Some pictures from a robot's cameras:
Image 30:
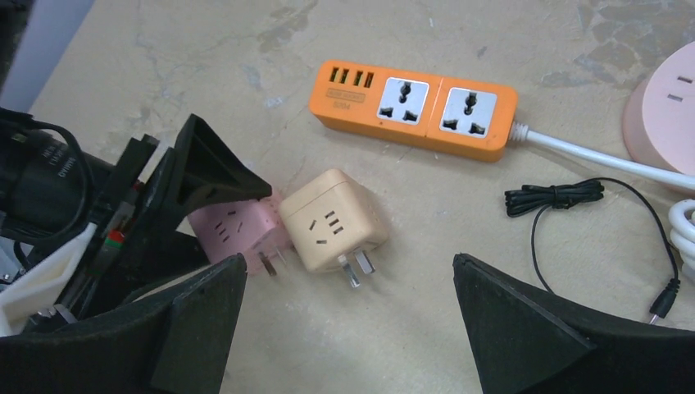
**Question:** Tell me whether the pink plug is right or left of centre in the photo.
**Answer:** left

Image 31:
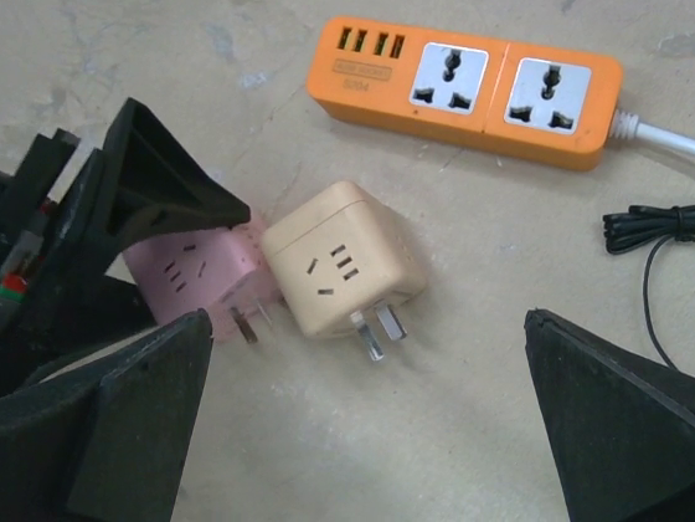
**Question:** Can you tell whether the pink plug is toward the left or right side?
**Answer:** left

